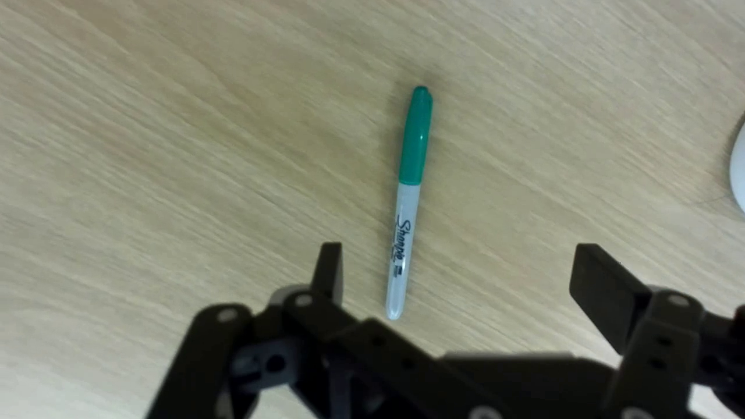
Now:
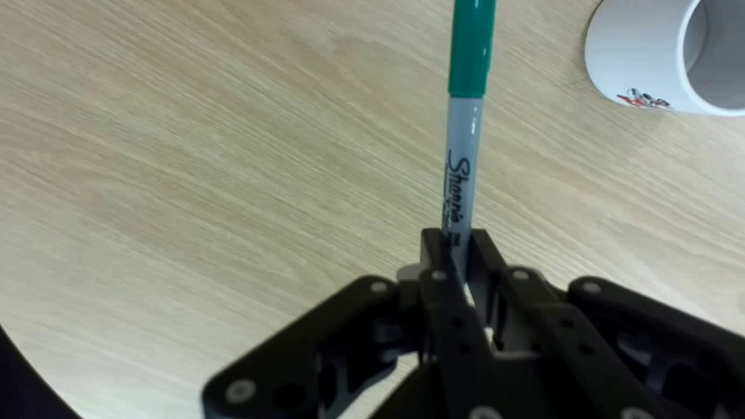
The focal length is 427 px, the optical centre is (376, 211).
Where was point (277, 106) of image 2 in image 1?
[291, 219]
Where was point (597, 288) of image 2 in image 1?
on the gripper
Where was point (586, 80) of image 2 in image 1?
[727, 197]
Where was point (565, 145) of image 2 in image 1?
[687, 280]
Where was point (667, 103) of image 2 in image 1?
out of view
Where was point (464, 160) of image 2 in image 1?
moved
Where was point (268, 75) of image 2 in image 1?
[280, 178]
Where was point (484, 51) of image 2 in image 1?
moved
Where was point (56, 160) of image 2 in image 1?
out of view
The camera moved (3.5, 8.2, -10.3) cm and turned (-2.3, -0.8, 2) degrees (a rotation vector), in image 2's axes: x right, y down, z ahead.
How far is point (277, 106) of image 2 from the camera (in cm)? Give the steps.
Same point in image 1: (291, 219)
Lens distortion: small
Corrected for the turn = (291, 219) rotated by (2.3, 0.8, -2) degrees = (297, 205)
Parallax in y = 205 − 106 = 99 px
Pixels from centre = 205 − 211 = -6 px
Depth = (focal length × move down − pixels from centre × move ahead) / parallax = (427 × 8.2 − (-6) × (-10.3)) / 99 = (3501.4 − 61.8) / 99 = 3439.6 / 99 = 34.7 cm
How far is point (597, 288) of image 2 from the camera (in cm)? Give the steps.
Same point in image 1: it moves with the camera, so can't triangulate
Depth by eye ≈ 11.9 cm
